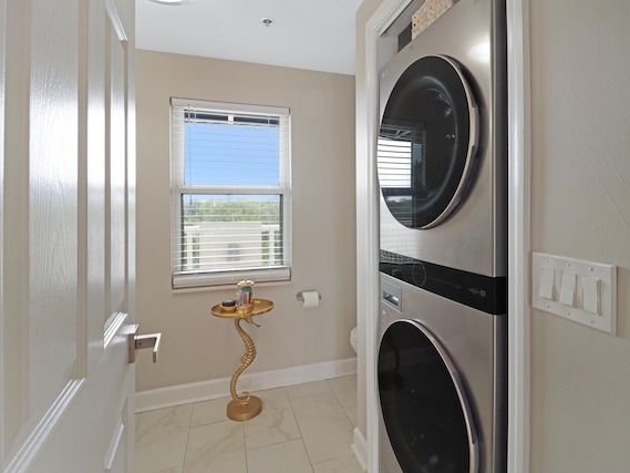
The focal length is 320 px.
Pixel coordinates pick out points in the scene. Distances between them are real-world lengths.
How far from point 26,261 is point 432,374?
1.03 metres

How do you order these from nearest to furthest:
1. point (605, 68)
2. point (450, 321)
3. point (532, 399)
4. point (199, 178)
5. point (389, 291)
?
point (605, 68), point (532, 399), point (450, 321), point (389, 291), point (199, 178)

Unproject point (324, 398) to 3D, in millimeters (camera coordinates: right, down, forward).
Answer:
(77, 1170, 2293)

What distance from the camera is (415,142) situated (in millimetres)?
1092

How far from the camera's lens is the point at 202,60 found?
2.30 metres

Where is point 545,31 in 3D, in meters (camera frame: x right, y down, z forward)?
(0.52, -0.46, 0.69)

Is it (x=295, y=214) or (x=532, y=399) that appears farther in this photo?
(x=295, y=214)

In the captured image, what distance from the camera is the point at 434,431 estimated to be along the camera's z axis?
100cm

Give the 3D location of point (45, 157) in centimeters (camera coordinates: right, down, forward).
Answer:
(-34, -10, 42)

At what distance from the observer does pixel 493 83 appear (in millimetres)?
787

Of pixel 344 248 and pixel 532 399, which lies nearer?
pixel 532 399

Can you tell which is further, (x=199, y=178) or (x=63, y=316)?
(x=199, y=178)

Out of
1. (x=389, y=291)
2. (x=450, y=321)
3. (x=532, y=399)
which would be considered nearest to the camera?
(x=532, y=399)

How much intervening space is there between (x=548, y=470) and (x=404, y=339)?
0.53m

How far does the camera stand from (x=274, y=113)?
8.02 feet

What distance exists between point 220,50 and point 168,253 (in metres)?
1.44

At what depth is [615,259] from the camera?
0.57 meters

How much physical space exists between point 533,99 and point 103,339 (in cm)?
108

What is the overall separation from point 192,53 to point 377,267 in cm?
199

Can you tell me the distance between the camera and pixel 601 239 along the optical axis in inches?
23.3

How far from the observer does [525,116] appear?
0.72m

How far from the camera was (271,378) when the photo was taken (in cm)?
246

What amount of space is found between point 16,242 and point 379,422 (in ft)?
4.87
